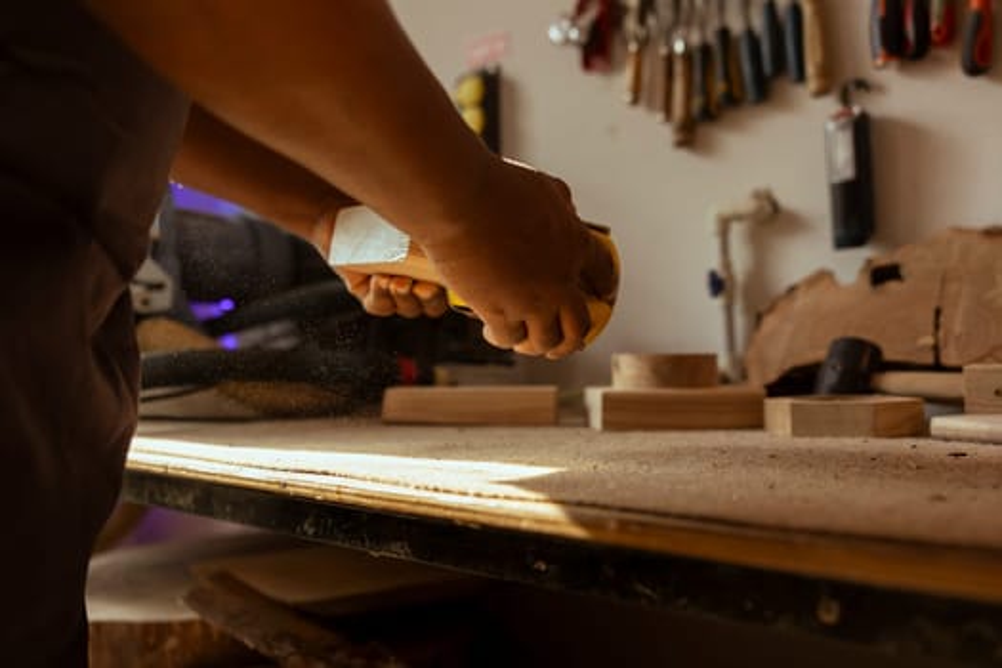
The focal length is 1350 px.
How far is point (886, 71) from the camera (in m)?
1.682
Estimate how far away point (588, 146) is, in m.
2.018
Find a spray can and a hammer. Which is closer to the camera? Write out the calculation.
Spray can: at (850, 170), depth: about 167.7 cm
Hammer: at (867, 375), depth: about 145.0 cm
Comparison: 145.0 < 167.7
Closer to the camera: hammer
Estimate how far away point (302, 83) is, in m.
0.839
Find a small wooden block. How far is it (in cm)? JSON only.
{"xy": [674, 407], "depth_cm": 138.2}
